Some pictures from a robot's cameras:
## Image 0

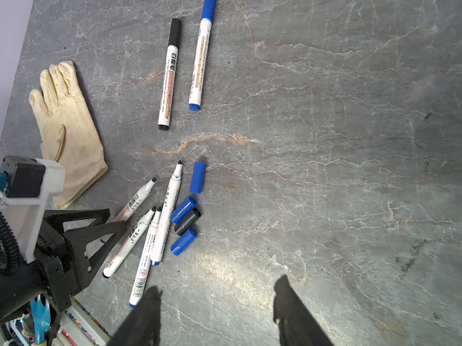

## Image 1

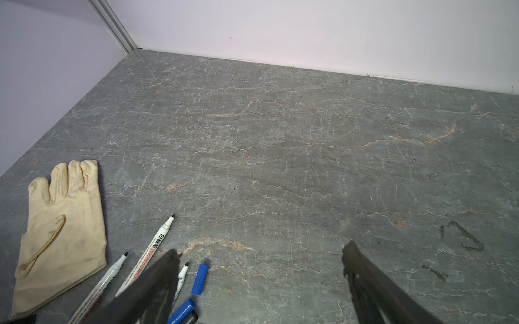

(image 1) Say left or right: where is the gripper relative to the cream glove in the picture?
right
